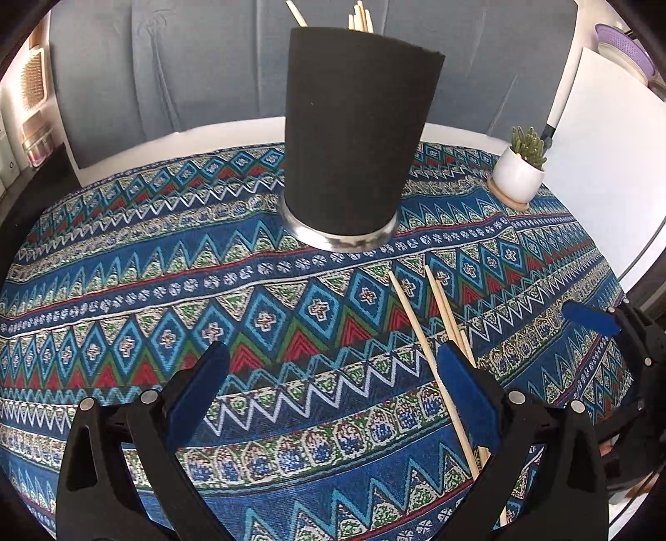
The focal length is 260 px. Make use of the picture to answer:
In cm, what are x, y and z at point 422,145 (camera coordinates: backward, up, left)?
(-36.9, 20.9, -15.0)

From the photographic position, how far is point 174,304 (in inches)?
6.38

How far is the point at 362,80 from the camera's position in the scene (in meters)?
0.111

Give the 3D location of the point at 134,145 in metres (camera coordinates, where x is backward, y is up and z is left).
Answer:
(-0.311, 0.223, 0.349)

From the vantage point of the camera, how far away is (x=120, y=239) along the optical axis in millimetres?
190

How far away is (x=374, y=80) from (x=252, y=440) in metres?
0.210

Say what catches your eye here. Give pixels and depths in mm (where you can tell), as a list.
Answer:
- white pot [520, 175]: 269 mm
- white board [608, 167]
- black cylindrical holder [354, 137]: 141 mm

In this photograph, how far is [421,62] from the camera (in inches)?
4.05

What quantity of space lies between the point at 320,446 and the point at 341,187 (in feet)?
0.543

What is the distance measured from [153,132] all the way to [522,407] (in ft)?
1.724

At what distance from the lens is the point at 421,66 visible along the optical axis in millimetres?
105

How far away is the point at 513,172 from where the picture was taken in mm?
277

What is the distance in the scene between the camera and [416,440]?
125mm

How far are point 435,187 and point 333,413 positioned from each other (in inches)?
11.15

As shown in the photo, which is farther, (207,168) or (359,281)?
(207,168)

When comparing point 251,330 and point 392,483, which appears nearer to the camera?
point 392,483

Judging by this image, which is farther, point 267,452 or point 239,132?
point 239,132

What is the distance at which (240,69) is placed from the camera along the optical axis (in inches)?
11.21
